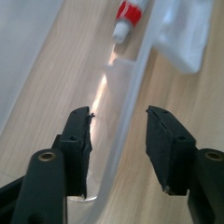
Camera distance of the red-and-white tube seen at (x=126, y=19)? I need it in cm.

Close to 19.7 centimetres.

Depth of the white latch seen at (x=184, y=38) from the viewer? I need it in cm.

Somewhere near 14.1 centimetres.

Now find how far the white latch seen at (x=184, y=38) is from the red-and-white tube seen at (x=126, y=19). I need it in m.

About 0.078 metres apart.

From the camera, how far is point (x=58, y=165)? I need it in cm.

6.5 centimetres, roughly.

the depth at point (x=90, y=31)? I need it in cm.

22.6 centimetres or so.

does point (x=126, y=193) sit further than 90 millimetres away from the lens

yes

